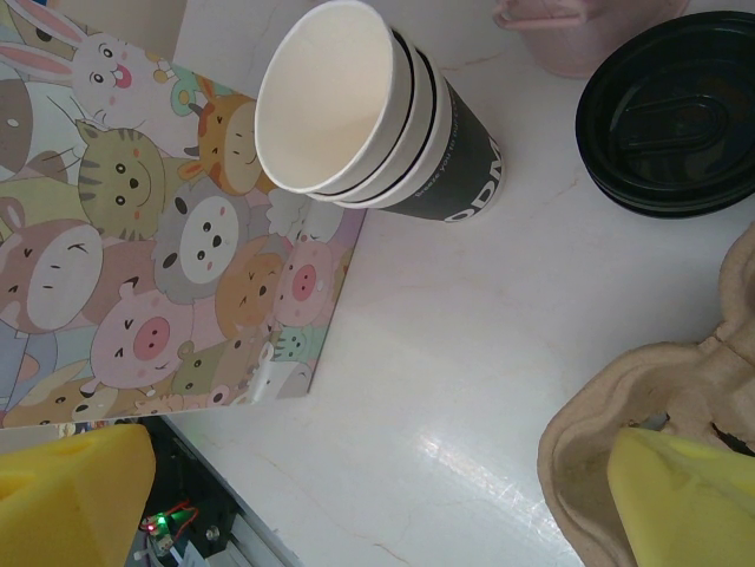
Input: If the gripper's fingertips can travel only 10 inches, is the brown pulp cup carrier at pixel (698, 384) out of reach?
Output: No.
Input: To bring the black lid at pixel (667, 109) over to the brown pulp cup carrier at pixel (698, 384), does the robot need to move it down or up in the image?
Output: Down.
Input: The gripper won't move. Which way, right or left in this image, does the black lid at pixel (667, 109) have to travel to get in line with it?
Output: Left.
